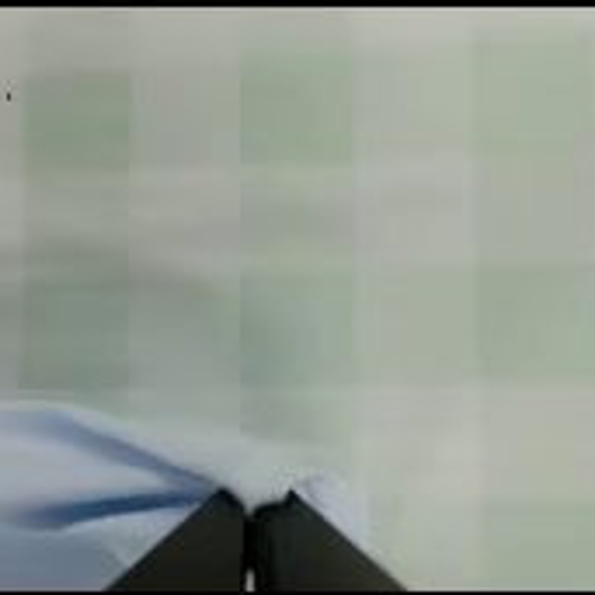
(1) Tell me the distance between the spot at (300, 554) and the spot at (231, 509). I need it in inches. Tell me briefly.
Solution: I'd say 1.1 inches.
(2) Is the distance from the camera to the spot at (224, 394) smaller than the distance from the camera to the spot at (231, 509)?
Solution: No
(3) Need to know the nearer one: the spot at (300, 554) or the spot at (133, 408). Tell me briefly.
Solution: Closer: the spot at (300, 554)
(4) What's the range from the camera to the spot at (412, 217), in inches? Tell me briefly.
Solution: Its depth is about 10.8 inches.
(5) Give the depth of the spot at (548, 154) relative to the camera. I need it in inches. Tell me briefly.
Solution: The camera is 10.8 inches from the spot at (548, 154).
(6) Is it more than 8 inches from the camera to the spot at (290, 339)?
Solution: Yes
(7) Checking: how far is the spot at (290, 339) from the spot at (548, 154), in inches? Tell me briefly.
Solution: approx 4.1 inches
